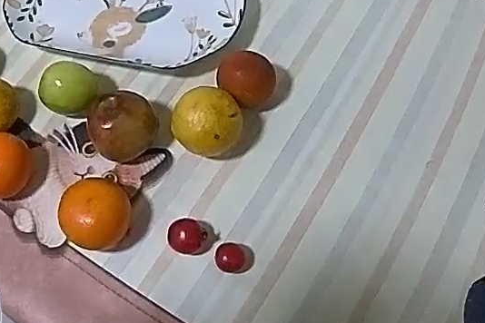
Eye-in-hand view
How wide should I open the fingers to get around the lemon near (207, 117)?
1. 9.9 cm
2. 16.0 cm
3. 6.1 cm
3
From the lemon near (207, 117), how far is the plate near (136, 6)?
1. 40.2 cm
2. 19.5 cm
2
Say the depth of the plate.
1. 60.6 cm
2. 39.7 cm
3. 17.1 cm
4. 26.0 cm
1
